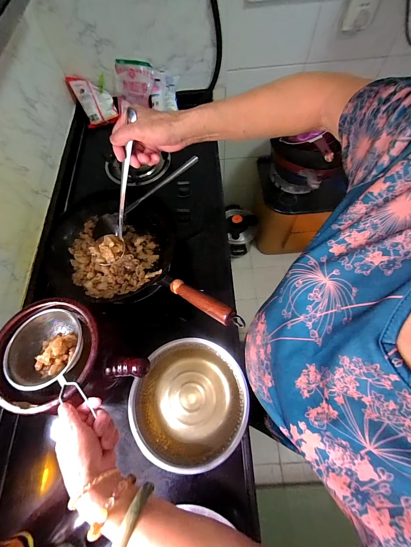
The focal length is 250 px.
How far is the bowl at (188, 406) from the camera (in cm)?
53.1
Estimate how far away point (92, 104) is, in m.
1.008
